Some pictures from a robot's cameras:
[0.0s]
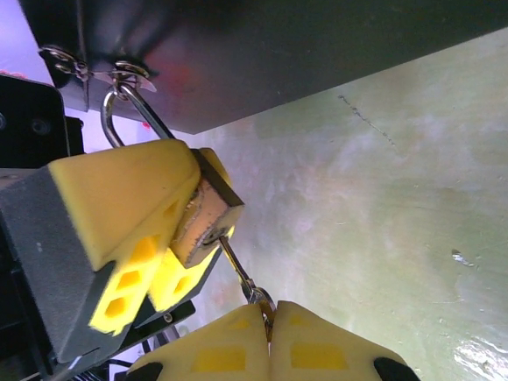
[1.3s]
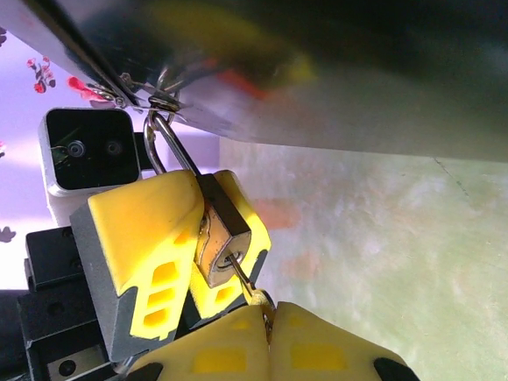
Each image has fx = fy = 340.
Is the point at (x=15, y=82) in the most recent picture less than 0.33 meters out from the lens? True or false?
False.

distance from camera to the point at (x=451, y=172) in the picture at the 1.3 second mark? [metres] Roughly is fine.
0.12

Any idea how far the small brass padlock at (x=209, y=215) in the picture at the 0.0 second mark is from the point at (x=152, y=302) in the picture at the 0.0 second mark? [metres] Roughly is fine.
0.05

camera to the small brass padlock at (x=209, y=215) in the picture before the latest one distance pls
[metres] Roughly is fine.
0.10

